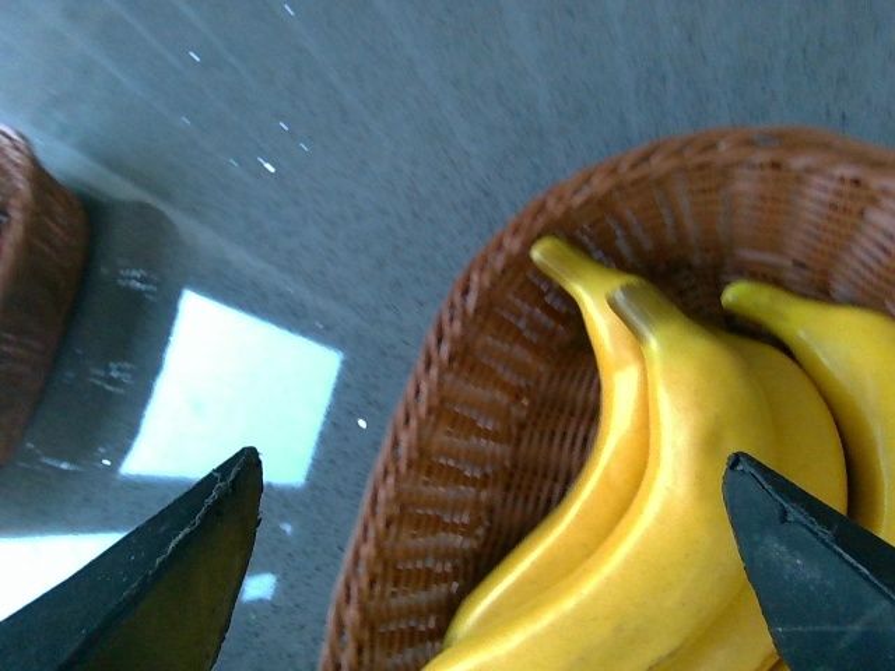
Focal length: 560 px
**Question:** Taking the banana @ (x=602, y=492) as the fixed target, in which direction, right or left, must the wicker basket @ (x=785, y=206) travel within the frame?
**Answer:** left

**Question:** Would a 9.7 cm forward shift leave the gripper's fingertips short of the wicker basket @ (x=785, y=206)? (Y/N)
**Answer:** Y

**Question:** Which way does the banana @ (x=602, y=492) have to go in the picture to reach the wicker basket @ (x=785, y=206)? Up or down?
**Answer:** up

